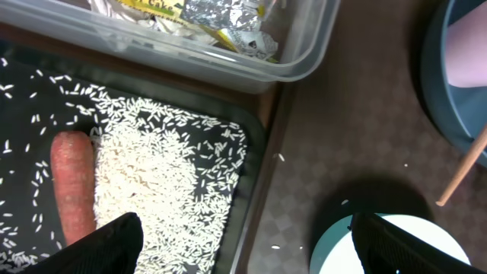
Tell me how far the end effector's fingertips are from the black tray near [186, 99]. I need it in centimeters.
14.2 centimetres from the fingertips.

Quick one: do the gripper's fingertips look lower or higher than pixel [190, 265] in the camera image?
The gripper's fingertips are higher in the camera image.

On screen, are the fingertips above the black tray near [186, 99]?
No.

